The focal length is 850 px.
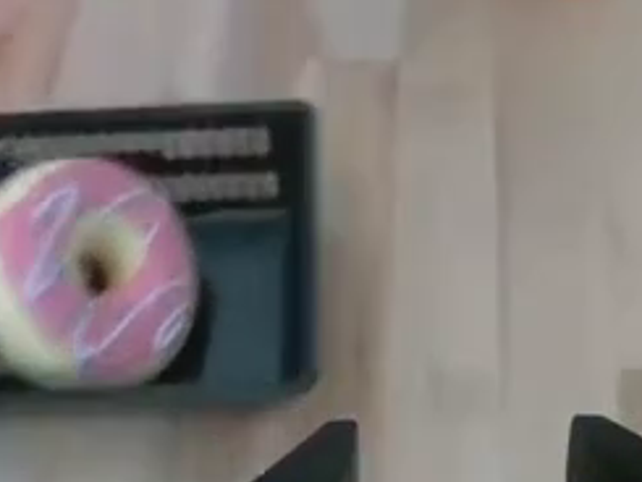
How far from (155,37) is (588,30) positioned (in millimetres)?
203

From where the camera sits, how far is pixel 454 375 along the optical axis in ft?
1.041

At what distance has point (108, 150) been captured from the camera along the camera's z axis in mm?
330

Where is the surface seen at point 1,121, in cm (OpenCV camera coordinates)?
(-11.5, -4.3, 32.3)

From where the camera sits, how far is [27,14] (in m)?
0.429

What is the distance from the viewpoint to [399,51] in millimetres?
399

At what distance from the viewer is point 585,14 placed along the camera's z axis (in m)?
0.401

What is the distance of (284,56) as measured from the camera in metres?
0.402

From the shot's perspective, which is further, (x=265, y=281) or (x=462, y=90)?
(x=462, y=90)

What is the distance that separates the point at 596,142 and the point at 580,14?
0.074m

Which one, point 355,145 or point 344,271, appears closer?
point 344,271

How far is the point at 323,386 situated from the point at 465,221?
9.1cm

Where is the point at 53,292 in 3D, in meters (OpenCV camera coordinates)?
(-0.084, 0.017, 0.278)

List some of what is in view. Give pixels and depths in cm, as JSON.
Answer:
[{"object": "pink donut", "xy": [90, 276], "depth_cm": 29.3}]

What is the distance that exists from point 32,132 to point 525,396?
0.678 feet

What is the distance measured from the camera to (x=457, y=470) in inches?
11.79

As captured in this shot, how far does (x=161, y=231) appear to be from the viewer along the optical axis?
1.035ft
